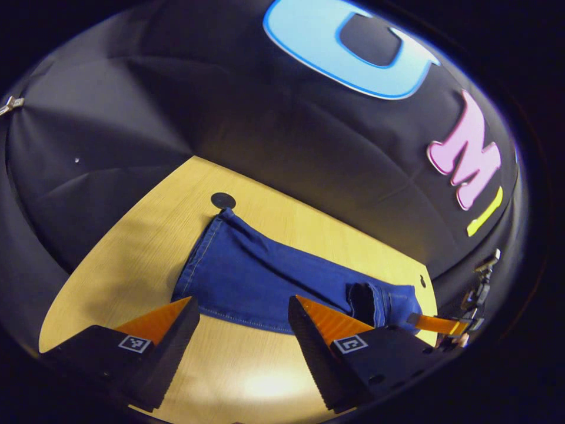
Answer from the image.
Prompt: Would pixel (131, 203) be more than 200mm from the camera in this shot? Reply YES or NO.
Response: YES

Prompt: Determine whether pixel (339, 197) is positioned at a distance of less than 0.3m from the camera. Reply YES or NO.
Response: NO

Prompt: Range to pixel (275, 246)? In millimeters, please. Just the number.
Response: 314

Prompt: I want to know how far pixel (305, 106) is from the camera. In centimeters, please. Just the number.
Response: 27.5

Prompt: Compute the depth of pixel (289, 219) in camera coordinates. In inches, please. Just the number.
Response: 16.1

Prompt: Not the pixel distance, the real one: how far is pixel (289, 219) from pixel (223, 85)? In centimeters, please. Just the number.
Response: 33.3

